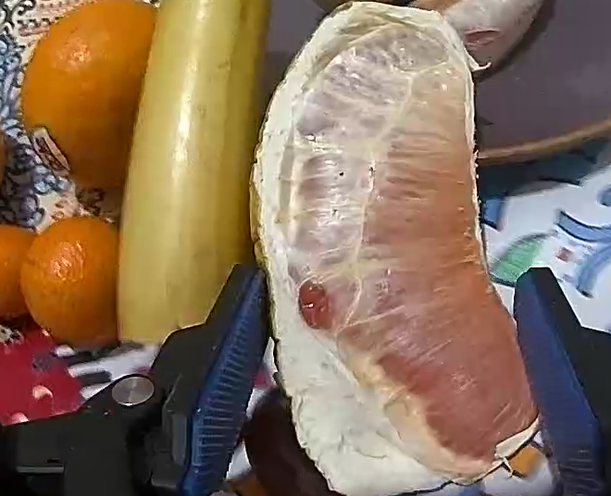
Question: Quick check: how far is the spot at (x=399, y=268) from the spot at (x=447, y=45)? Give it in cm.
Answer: 5.7 cm.

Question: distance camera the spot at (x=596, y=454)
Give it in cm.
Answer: 6.7 cm.

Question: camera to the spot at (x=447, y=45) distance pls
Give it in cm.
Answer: 12.7 cm.

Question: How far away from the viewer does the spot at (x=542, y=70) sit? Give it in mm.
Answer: 154 mm.

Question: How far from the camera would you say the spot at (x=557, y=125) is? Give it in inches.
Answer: 5.2 in.

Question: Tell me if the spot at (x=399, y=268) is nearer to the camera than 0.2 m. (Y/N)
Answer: Y.

